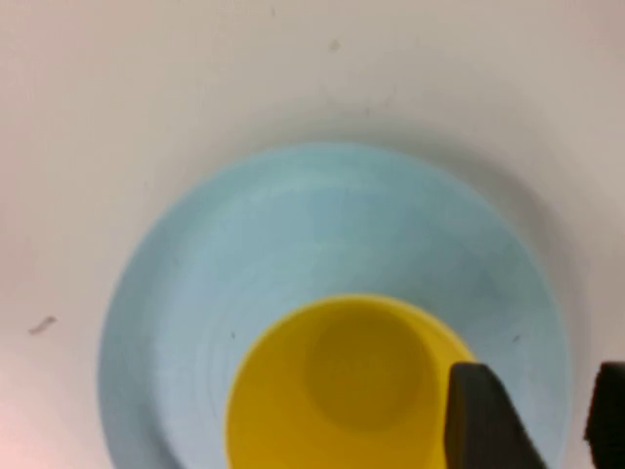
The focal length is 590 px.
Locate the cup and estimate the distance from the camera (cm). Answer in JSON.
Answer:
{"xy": [333, 391], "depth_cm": 24.3}

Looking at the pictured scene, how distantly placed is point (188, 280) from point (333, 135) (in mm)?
87

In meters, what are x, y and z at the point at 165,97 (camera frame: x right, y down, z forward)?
(-0.060, -0.062, 0.254)

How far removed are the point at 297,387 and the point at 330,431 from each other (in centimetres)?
2.2

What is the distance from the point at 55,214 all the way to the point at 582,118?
22.5cm

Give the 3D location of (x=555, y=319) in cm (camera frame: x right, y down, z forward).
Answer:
(9.7, 3.0, 23.1)

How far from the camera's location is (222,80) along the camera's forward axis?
251 millimetres

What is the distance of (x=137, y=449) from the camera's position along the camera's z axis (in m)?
0.255

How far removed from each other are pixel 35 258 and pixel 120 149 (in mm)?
64

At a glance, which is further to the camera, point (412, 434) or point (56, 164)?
point (56, 164)

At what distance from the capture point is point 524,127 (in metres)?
0.235

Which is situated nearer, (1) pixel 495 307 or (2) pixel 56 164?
(1) pixel 495 307

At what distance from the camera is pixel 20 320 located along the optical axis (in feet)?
0.896

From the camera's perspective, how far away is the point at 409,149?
242mm

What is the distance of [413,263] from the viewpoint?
241mm

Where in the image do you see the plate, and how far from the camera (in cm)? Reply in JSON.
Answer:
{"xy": [322, 215], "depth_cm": 24.5}

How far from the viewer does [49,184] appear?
0.265 metres

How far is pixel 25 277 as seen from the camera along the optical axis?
271mm
